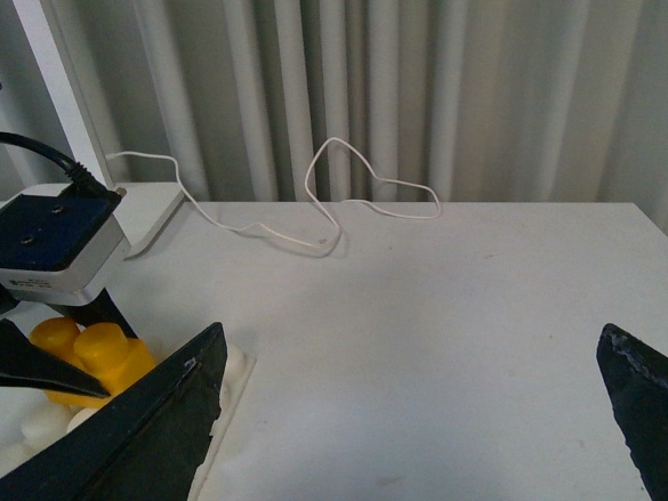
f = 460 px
1. Quick one: fingertip distance to the yellow block near (96, 353), in cm? Digits only.
23.3
